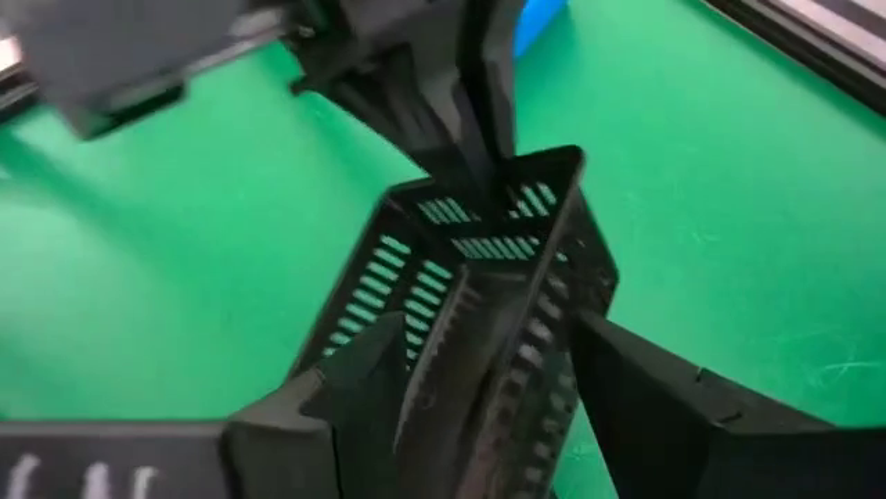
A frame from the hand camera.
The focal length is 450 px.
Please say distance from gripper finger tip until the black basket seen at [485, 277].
0.104 m
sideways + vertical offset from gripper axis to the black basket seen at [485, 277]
0.008 m right and 0.030 m down
